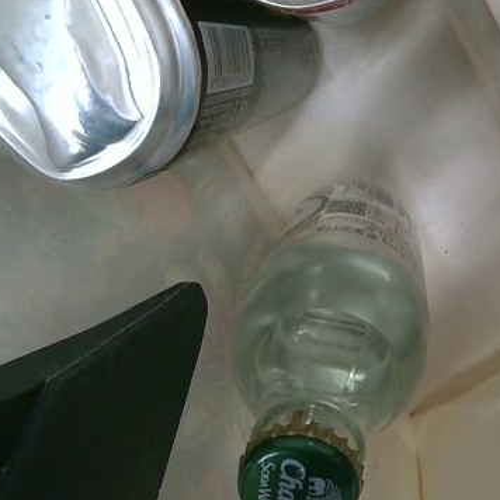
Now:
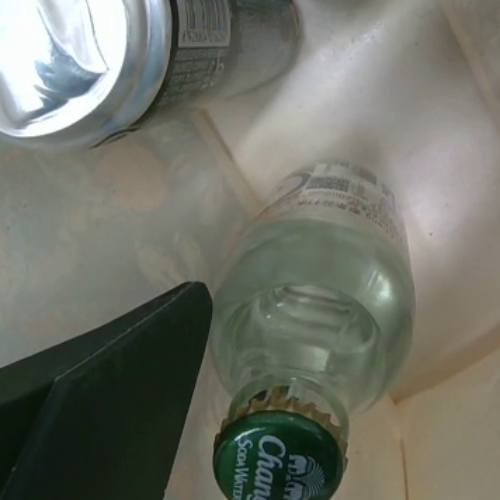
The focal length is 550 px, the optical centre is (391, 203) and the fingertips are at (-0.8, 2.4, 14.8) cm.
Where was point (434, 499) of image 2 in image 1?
out of view
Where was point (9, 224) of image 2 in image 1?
[48, 250]
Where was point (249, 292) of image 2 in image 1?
[271, 317]
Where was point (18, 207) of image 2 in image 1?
[56, 233]
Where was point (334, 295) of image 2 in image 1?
[350, 319]
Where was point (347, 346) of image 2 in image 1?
[363, 368]
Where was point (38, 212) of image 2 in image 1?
[74, 238]
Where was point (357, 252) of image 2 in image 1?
[372, 276]
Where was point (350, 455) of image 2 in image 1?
[366, 475]
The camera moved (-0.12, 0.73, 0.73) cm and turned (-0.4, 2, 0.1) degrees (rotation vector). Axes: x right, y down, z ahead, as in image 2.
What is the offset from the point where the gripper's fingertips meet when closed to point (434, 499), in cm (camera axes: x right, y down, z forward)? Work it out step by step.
Same point in image 1: out of view, so can't triangulate
Depth ≈ 21.9 cm
Right of the camera = (x − centre x) × depth / focal length = (434 − 391) × 21.9 / 550 = 1.7 cm
Down from the camera = (y − centre y) × depth / focal length = (499 − 203) × 21.9 / 550 = 11.8 cm
From the fingertips = (right, down, depth) − fingertips = (1.7, 11.8, 21.9) − (-0.8, 2.4, 14.8) = (2.5, 9.4, 7.1) cm
Would closing now pinch that exact spot? no
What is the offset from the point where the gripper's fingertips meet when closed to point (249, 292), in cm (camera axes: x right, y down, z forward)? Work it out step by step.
Same point in image 1: (271, 317)
Lens distortion: small
With the camera's turn undone = (271, 317) rotated by (0.4, -2, -0.1) degrees = (251, 314)
Parallax in y = 314 − 292 = 22 px
Pixels from centre = 314 − 203 = 111 px
Depth = (focal length × move down − pixels from centre × move ahead) / parallax = (550 × 0.73 − 111 × 0.73) / 22 = (401.5 − 81.03) / 22 = 320.47 / 22 = 14.6 cm
Right of the camera = (x − centre x) × depth / focal length = (249 − 391) × 14.6 / 550 = -3.8 cm
Down from the camera = (y − centre y) × depth / focal length = (292 − 203) × 14.6 / 550 = 2.4 cm
From the fingertips = (right, down, depth) − fingertips = (-3.8, 2.4, 14.6) − (-0.8, 2.4, 14.8) = (-3.0, 0.0, -0.2) cm
Would closing now pinch that exact spot? maybe
